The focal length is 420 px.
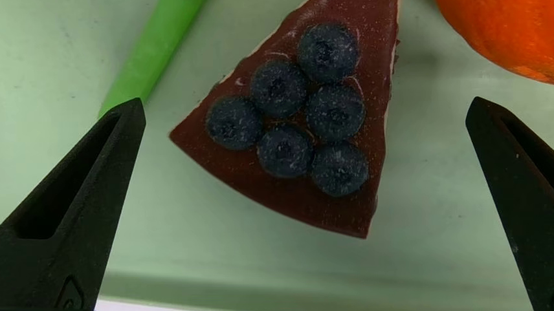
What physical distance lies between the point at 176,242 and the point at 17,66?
0.347 ft

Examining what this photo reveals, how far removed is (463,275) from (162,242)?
13.2 centimetres

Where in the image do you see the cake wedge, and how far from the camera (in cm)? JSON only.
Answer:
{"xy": [310, 120], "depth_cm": 11.4}

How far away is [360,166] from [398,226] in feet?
0.222

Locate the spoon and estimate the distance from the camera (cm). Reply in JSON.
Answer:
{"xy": [162, 30], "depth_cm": 15.2}

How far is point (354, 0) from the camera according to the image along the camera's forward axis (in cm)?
10.7

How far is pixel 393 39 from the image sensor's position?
111 mm

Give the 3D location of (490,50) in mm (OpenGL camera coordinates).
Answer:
(50, 25, -97)

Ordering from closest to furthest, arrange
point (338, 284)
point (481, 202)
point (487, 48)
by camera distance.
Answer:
point (487, 48) → point (481, 202) → point (338, 284)

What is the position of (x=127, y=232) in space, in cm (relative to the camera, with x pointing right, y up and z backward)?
(-7.1, -3.6, -20.0)

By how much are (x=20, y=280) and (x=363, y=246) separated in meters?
0.138

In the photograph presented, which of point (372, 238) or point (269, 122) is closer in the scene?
point (269, 122)

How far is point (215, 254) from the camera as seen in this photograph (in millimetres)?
195

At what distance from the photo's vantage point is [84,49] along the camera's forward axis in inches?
6.74

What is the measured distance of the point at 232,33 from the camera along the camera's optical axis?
0.518 feet

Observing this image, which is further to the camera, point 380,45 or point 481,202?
point 481,202

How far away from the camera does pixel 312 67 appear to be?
0.108 meters

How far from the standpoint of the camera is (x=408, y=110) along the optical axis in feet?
0.511

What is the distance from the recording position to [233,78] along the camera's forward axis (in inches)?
4.70
